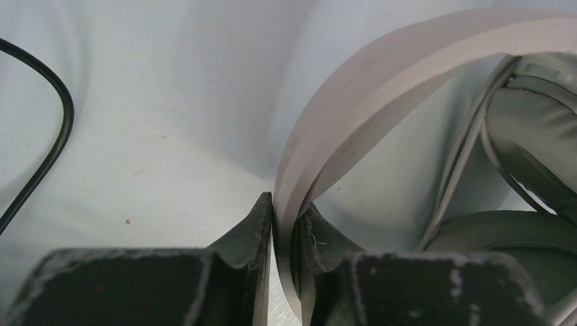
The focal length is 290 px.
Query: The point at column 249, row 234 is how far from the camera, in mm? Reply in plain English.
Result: Seen from the camera, the point at column 249, row 234 lies at a depth of 89 millimeters.
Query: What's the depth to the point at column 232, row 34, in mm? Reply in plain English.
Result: The depth of the point at column 232, row 34 is 134 millimeters.
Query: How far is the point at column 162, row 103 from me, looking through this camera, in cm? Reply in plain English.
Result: The distance from the camera to the point at column 162, row 103 is 13.6 centimeters.
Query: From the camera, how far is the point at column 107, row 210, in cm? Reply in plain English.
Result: From where the picture was taken, the point at column 107, row 210 is about 14.5 centimeters away.
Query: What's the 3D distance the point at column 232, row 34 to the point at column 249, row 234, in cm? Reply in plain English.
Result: Going straight from the point at column 232, row 34 to the point at column 249, row 234 covers 9.4 centimeters.
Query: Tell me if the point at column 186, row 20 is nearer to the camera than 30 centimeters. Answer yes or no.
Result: Yes
